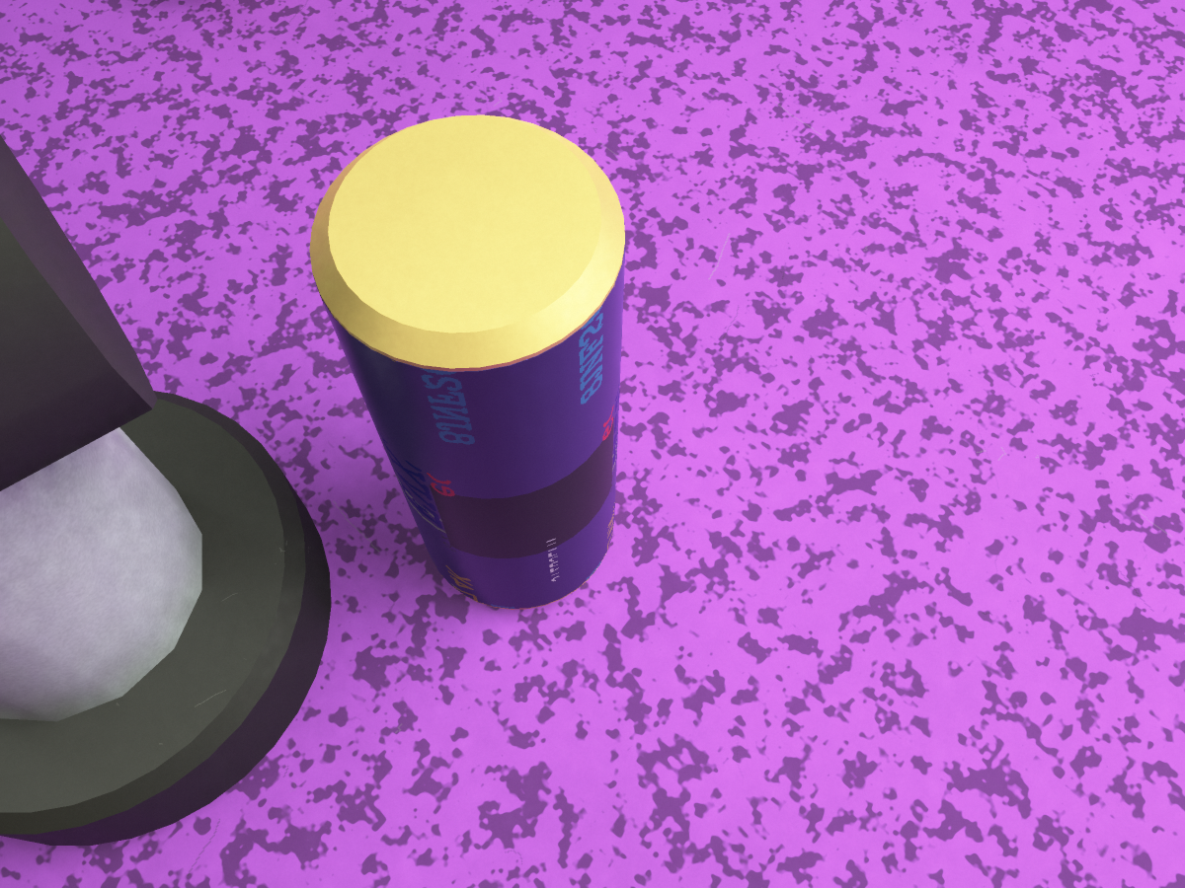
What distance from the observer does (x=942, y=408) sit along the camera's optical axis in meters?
0.304

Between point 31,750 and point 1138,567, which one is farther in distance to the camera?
point 1138,567

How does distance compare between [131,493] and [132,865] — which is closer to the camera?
[131,493]

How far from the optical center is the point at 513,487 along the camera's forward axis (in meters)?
0.202

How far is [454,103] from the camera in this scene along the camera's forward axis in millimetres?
359

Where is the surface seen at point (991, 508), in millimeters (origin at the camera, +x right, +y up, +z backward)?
(113, -18, -290)

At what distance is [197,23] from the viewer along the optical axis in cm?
37.8

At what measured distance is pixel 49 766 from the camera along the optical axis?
0.225 m

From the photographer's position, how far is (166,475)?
10.11 inches

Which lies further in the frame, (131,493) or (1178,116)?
(1178,116)

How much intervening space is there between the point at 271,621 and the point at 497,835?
76 mm

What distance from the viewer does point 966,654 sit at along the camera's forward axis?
27.1cm

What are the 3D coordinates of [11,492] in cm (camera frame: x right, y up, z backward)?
(-9.6, -0.8, -16.9)

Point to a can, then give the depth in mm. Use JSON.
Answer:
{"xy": [486, 342], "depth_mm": 159}

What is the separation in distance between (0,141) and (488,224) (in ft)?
0.289

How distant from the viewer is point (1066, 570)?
281mm

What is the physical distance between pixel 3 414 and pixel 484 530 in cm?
10.7

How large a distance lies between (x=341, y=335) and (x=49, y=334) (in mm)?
50
